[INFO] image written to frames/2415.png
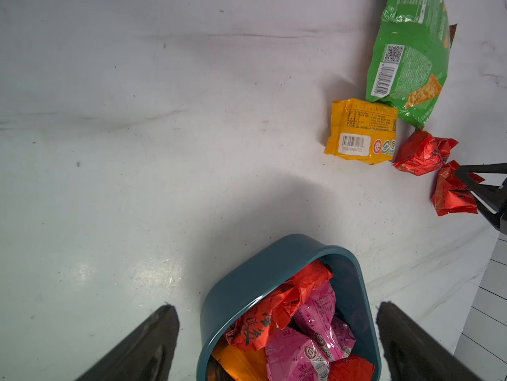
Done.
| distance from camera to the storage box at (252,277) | 7.3 in |
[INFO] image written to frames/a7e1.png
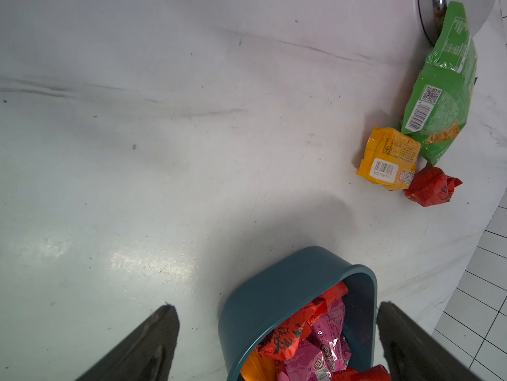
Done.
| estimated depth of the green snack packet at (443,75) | 8.4 in |
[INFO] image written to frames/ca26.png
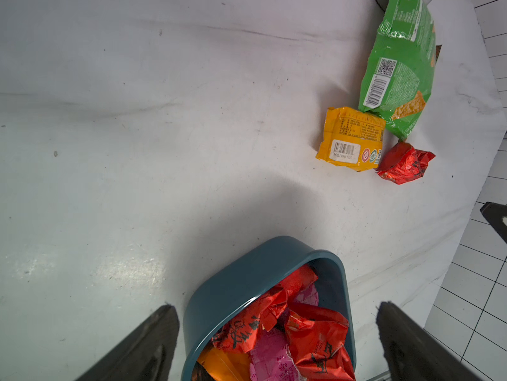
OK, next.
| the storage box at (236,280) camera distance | 7.3 in |
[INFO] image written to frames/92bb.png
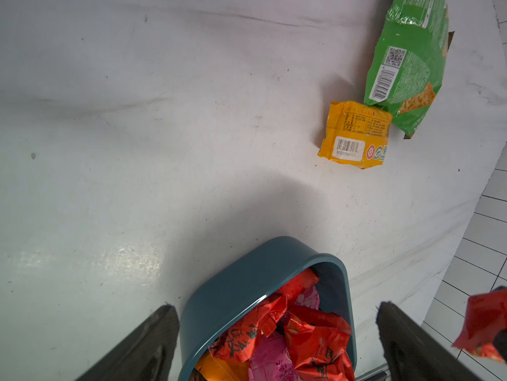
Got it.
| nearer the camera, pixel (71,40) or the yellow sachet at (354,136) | pixel (71,40) |
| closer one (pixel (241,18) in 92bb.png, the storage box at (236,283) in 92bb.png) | pixel (241,18) in 92bb.png |
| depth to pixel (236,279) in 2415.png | 7.7 in |
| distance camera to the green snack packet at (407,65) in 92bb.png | 7.7 in |
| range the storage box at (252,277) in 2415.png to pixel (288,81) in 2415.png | 6.7 in |
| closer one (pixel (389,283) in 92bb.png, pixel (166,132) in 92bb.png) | pixel (166,132) in 92bb.png |
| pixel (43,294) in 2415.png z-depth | 6.3 in |
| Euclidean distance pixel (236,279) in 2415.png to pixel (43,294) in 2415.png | 5.5 in |
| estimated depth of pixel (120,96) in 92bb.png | 5.4 in |
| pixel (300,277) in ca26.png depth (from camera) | 8.1 in |
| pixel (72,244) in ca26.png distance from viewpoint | 6.1 in |
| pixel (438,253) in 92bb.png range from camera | 20.2 in |
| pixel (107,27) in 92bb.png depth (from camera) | 4.9 in |
